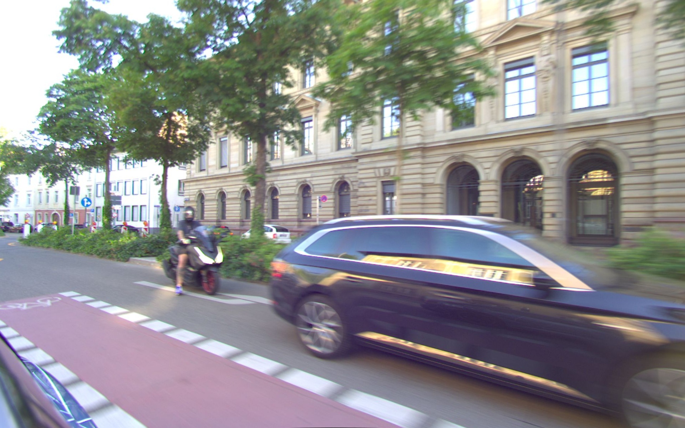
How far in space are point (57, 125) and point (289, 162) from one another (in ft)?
45.6

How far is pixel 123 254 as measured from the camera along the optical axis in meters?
12.6

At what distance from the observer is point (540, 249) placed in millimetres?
2686

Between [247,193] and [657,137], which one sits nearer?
[657,137]

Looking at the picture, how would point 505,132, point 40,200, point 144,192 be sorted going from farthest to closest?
point 40,200 → point 144,192 → point 505,132

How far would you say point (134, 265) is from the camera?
456 inches

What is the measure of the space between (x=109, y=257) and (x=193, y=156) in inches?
196

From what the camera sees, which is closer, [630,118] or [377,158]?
[630,118]

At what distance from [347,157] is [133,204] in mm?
36769

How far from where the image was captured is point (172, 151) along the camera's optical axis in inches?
600

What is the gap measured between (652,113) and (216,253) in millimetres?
16310

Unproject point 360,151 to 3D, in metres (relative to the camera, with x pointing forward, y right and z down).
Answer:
(23.21, 1.50, -3.88)

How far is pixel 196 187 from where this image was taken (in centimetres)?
3481

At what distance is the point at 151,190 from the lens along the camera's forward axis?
149 feet

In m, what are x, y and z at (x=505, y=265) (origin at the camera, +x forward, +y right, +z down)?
(3.75, 1.76, 0.53)

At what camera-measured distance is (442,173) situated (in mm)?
19123

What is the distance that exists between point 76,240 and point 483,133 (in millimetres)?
20196

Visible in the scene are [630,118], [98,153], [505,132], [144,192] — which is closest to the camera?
[630,118]

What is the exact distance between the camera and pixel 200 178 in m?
33.9

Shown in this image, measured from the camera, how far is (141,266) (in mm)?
11234

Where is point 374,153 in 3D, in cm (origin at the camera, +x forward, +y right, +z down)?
(2107, 223, -344)

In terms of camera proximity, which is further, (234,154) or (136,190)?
(136,190)

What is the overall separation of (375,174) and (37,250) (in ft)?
58.4
